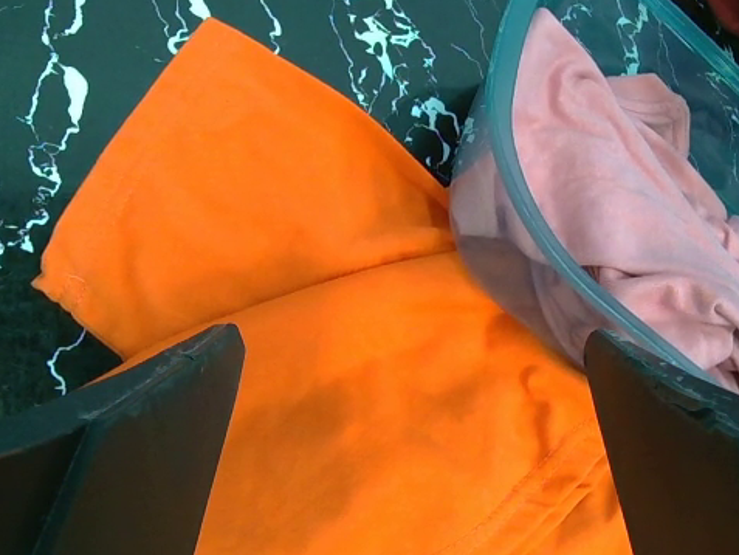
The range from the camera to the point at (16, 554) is 7.2 centimetres.
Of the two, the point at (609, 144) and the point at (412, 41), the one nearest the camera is the point at (609, 144).
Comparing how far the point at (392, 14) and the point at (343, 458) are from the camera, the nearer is the point at (343, 458).
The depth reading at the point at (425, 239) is 29.0 centimetres.
